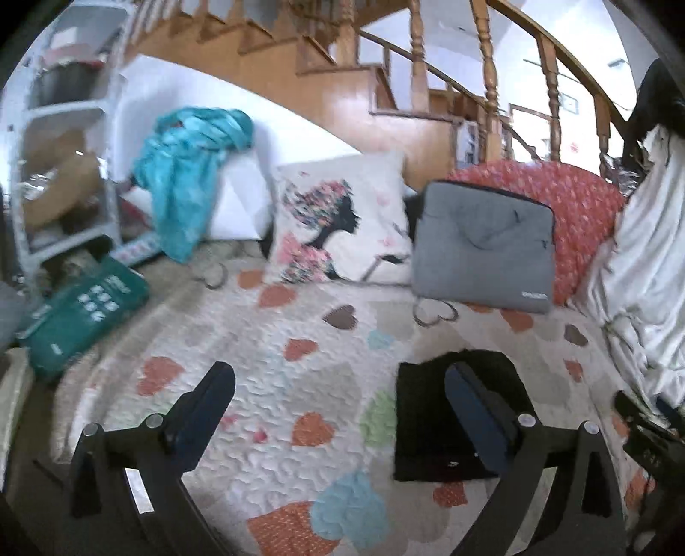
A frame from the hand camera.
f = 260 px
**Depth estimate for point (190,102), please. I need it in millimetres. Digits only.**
775

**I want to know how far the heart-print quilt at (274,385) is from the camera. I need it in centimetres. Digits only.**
38

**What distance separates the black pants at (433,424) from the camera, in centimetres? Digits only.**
28

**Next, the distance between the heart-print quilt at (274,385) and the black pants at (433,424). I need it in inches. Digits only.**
9

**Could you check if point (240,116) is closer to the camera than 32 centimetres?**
No.

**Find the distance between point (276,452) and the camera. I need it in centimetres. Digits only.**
27

